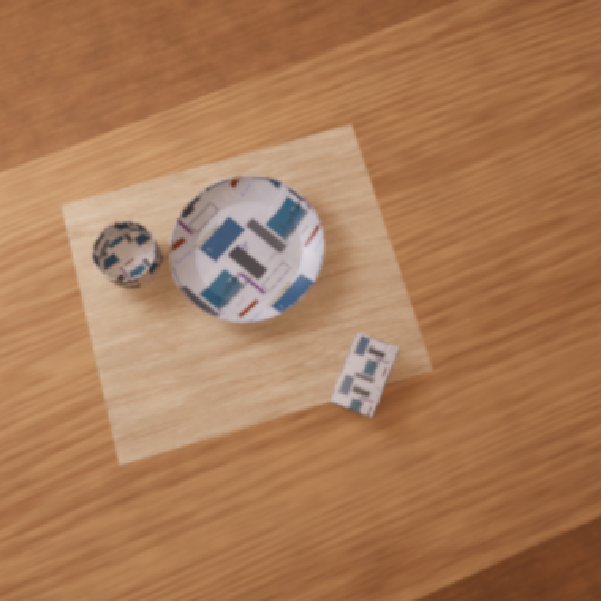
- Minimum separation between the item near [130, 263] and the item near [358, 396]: 279 millimetres
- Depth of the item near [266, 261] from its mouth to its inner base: 20 millimetres
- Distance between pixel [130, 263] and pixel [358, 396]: 357 millimetres
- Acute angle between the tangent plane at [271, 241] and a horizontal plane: 0°
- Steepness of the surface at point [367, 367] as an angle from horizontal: 0°
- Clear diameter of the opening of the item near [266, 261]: 203 millimetres
